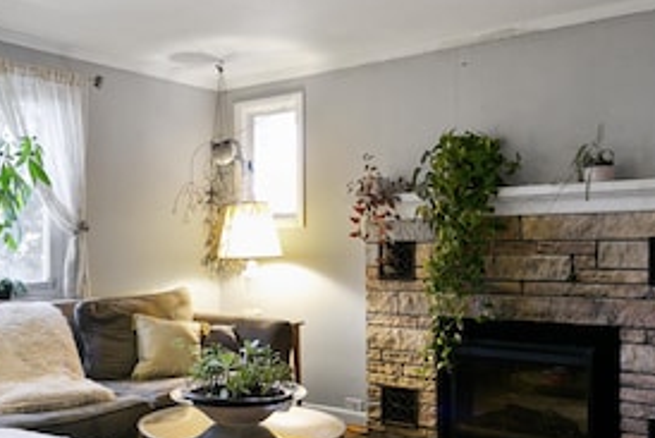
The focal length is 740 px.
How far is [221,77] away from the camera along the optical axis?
17.7 feet

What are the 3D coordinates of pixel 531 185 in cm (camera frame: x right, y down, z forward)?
(108, -17, 438)

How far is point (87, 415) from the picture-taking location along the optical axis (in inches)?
119

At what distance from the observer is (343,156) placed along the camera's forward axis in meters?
5.04

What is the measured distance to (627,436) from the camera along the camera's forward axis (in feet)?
13.3

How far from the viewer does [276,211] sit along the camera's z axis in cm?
530

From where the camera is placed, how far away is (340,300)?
5.00 m

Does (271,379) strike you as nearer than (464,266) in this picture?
Yes

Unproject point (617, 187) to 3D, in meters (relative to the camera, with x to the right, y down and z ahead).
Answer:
(1.41, -0.15, 4.07)

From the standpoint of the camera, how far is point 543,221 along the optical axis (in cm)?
433

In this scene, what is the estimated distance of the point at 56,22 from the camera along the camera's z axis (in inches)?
156

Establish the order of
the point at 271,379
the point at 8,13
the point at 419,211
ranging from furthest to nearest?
1. the point at 419,211
2. the point at 8,13
3. the point at 271,379

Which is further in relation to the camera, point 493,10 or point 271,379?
point 493,10

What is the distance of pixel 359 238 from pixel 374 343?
677mm

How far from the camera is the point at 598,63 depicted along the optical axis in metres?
4.32

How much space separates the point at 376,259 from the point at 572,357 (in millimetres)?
1251

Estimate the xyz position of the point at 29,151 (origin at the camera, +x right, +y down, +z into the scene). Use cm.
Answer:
(-166, -38, 396)

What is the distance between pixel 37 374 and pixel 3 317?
343 millimetres

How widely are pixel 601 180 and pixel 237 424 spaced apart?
243cm

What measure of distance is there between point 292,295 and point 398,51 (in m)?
1.74

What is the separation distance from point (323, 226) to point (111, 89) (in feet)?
5.50

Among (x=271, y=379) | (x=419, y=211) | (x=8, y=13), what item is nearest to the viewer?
(x=271, y=379)

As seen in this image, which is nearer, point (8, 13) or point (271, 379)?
point (271, 379)
